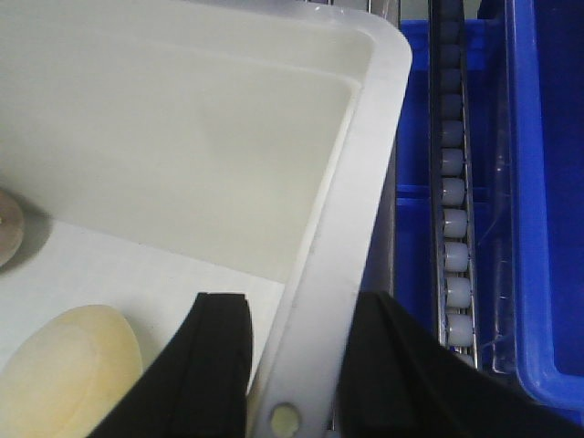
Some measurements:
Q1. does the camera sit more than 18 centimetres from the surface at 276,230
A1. yes

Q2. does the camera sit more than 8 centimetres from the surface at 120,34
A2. yes

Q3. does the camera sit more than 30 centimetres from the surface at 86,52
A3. no

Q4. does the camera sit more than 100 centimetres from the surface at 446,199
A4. no

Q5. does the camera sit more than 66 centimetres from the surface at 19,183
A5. no

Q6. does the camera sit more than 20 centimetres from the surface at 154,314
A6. yes

